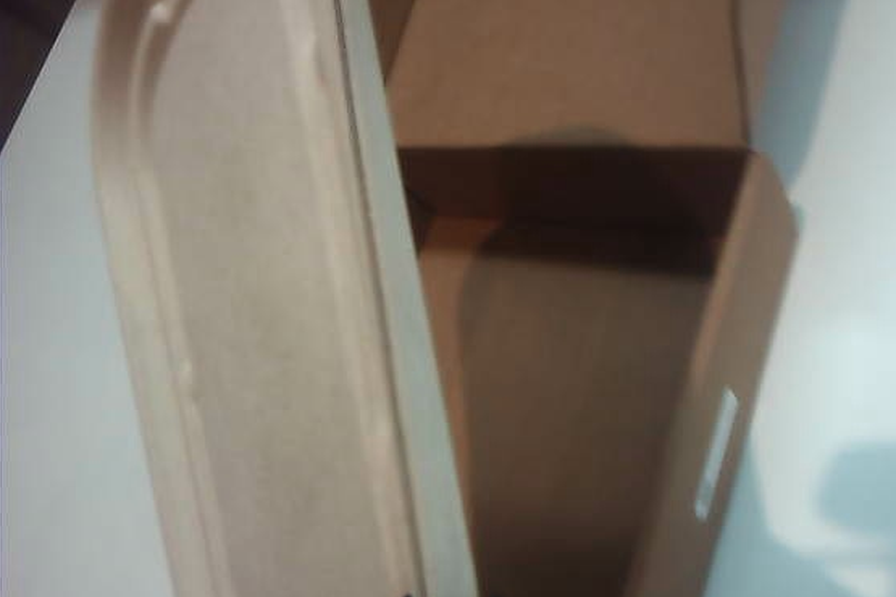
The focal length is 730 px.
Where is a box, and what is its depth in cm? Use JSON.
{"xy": [452, 376], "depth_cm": 35.8}
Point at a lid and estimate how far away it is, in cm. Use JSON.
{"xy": [262, 252], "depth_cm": 15.0}
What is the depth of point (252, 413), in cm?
15.7
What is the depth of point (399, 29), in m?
0.36
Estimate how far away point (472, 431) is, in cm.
34.2
